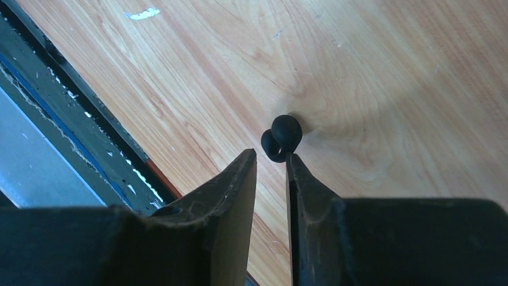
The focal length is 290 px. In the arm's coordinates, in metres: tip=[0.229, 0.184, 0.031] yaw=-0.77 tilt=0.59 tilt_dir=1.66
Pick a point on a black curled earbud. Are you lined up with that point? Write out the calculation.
Black curled earbud: at (281, 138)
Where the gripper would land: (276, 150)
Offset right in the image: about 0.002 m
Offset up in the image: about 0.007 m
Image right, in the arm's axes = (cos(yaw), sin(yaw)) = (cos(-0.77), sin(-0.77)) = (0.718, -0.696)
Image up, in the arm's axes = (-sin(yaw), cos(yaw)) = (0.696, 0.718)
Move = offset right * image right + offset up * image up = 0.002 * (0.718, -0.696) + 0.007 * (0.696, 0.718) = (0.006, 0.004) m
Target = tip + move = (0.229, 0.184) + (0.006, 0.004) = (0.235, 0.188) m
Length of the move = sqrt(0.006^2 + 0.004^2) = 0.007 m
Lined up (within 0.02 m)? 0.007 < 0.02, so yes
